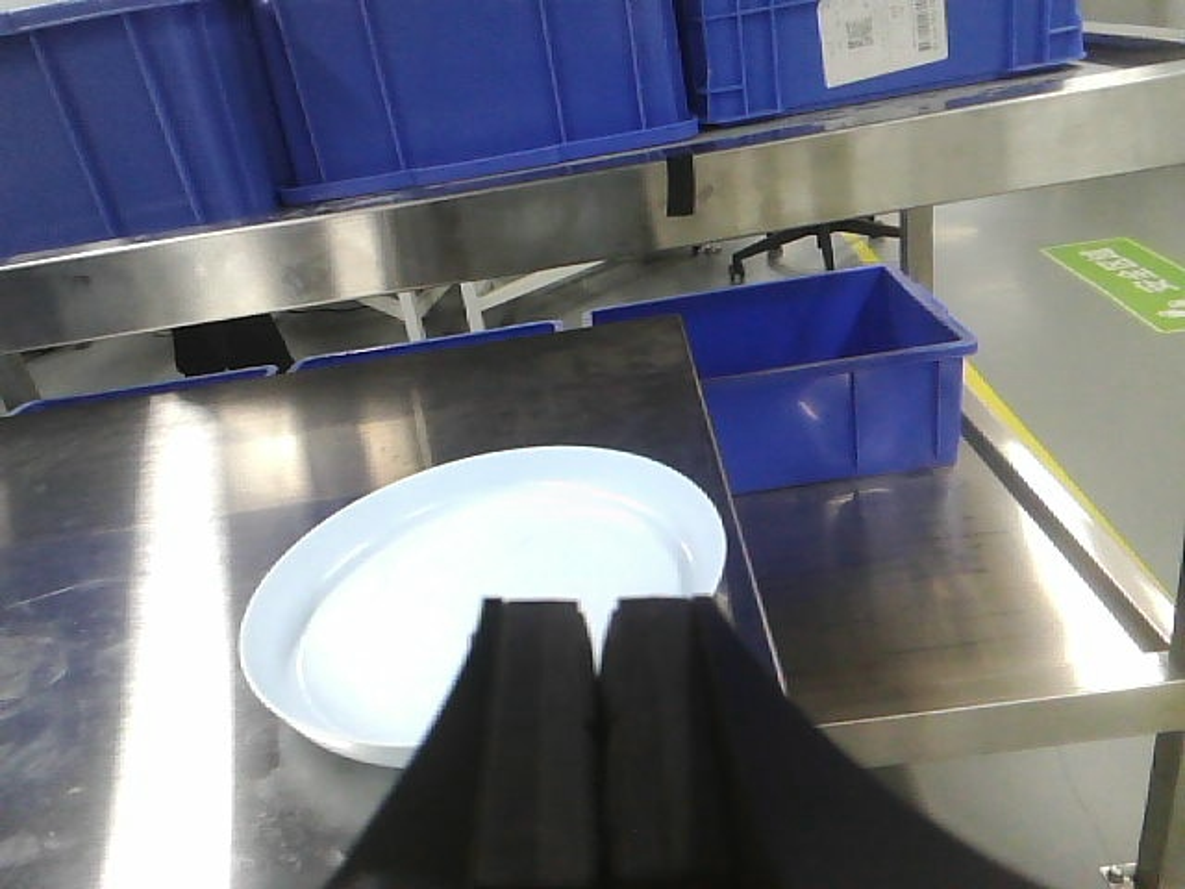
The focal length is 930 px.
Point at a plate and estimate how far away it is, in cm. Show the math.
Position in the image: (356, 630)
Opposite edges: (260, 699), (673, 470)
Size in pixels = √((673 − 260)² + (699 − 470)²) = 472 px
Real size ≈ 18.0 cm
Distance = focal length × real size ÷ size in pixels = 930 × 18.0 ÷ 472 = 35.5 cm
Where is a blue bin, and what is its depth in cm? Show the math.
Position in the image: (400, 93)
Opposite edges: (281, 101), (677, 44)
Size in pixels = √((677 − 281)² + (101 − 44)²) = 400 px
Real size ≈ 31.7 cm
Distance = focal length × real size ÷ size in pixels = 930 × 31.7 ÷ 400 = 73.7 cm
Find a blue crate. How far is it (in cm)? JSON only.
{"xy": [828, 371], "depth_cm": 110.5}
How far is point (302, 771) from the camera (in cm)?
30.4
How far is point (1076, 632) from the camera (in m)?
0.873
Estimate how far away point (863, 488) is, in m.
1.166
